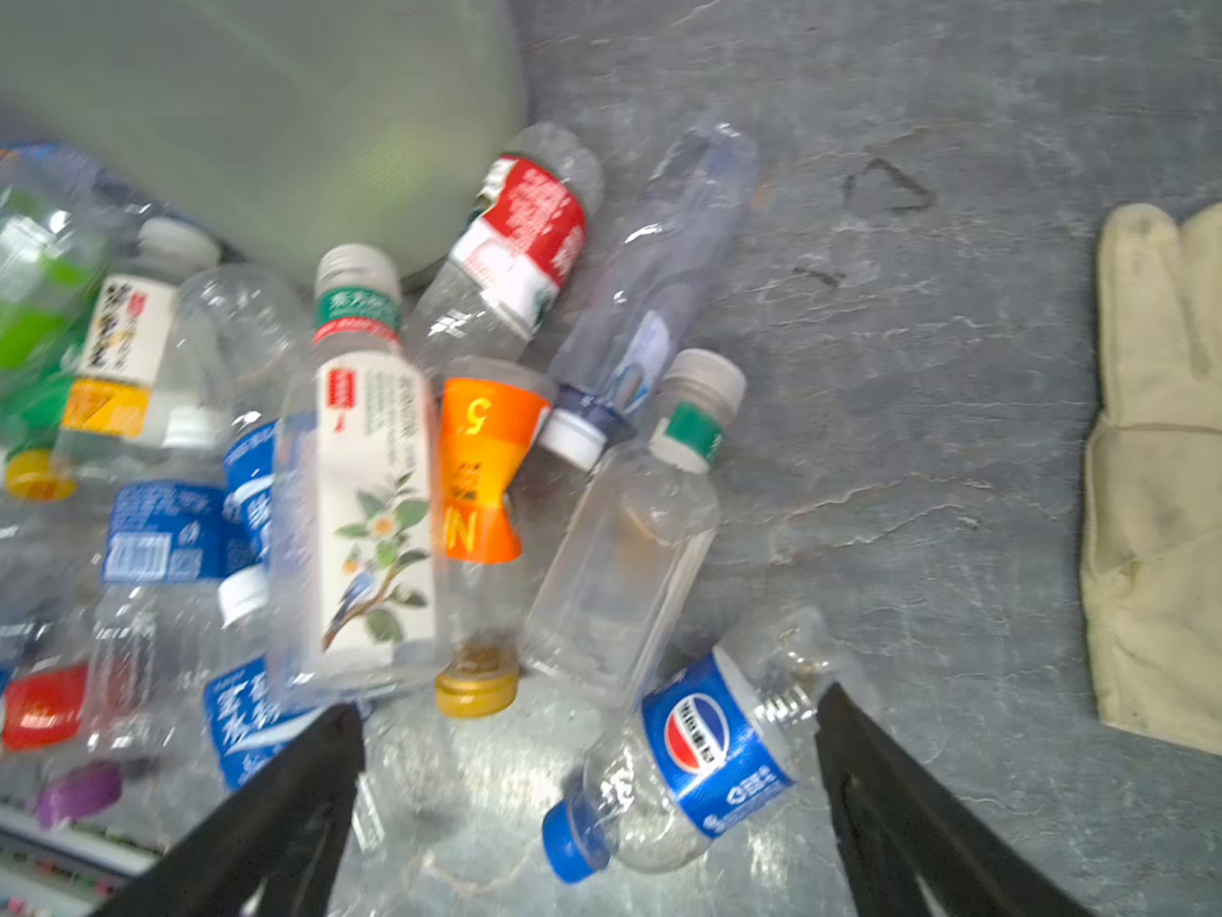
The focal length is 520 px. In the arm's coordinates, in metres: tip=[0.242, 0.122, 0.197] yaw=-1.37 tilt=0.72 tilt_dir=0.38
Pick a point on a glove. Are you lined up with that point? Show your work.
Glove: at (1202, 538)
Going straight down, the gripper lands at: (632, 638)
Error right in the picture ≈ 0.253 m
Error up in the picture ≈ 0.038 m
Picture right, in the arm's axes = (cos(yaw), sin(yaw)) = (cos(-1.37), sin(-1.37)) = (0.199, -0.980)
Picture up, in the arm's axes = (-sin(yaw), cos(yaw)) = (0.980, 0.199)
Move = error right * picture right + error up * picture up = 0.253 * (0.199, -0.980) + 0.038 * (0.980, 0.199) = (0.088, -0.240) m
Target = tip + move = (0.242, 0.122) + (0.088, -0.240) = (0.330, -0.118) m
Length of the move = sqrt(0.088^2 + (-0.240)^2) = 0.256 m
Lined up (within 0.02 m)? 0.256 >= 0.02, so no
